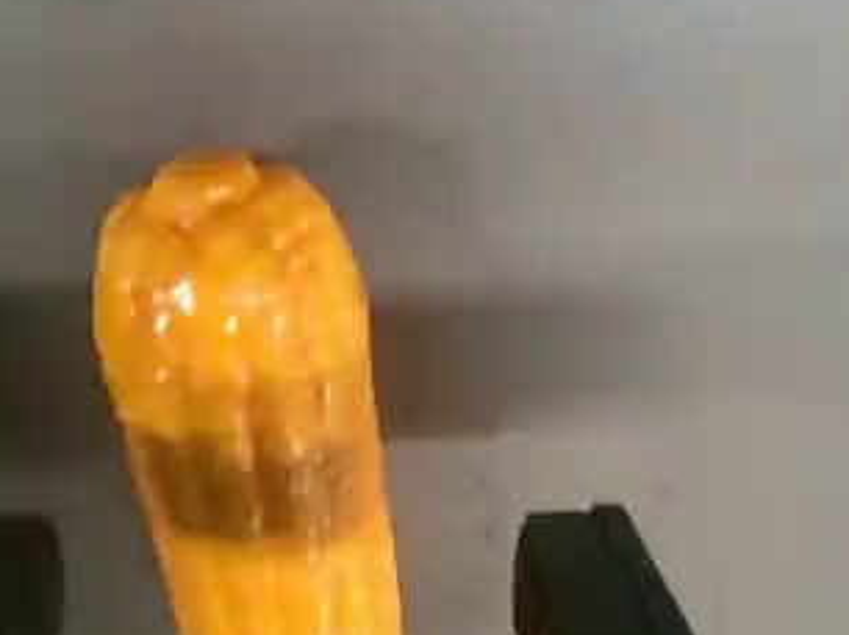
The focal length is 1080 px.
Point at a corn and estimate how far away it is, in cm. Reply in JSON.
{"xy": [231, 314], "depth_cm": 16.7}
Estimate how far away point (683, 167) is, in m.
0.203
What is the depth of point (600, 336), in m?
0.214
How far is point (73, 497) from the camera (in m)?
0.224
